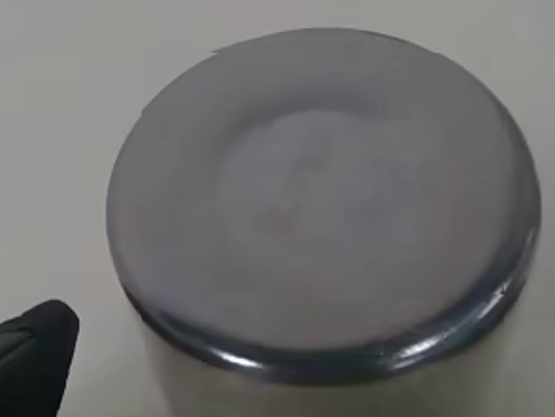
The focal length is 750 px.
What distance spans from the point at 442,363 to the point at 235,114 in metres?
0.039

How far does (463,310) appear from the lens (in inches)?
3.00

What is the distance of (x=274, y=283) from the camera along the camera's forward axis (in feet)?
0.260

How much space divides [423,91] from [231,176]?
0.026 metres

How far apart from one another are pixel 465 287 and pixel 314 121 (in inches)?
1.10

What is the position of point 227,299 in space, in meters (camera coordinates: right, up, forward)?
(-0.005, -0.010, 0.079)

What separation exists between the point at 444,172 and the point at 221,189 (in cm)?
2.5

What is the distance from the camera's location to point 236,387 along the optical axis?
0.256ft

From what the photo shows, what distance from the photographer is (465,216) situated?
8.2cm

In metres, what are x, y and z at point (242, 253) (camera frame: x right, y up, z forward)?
(-0.004, -0.005, 0.082)

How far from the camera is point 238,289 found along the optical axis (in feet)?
0.260

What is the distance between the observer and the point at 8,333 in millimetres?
87

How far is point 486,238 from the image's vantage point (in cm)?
8.0

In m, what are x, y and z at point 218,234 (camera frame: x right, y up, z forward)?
(-0.007, -0.003, 0.084)

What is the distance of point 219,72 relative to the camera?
9.8 centimetres

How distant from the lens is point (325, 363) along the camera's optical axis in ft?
0.244

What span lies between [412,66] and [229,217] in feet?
0.101
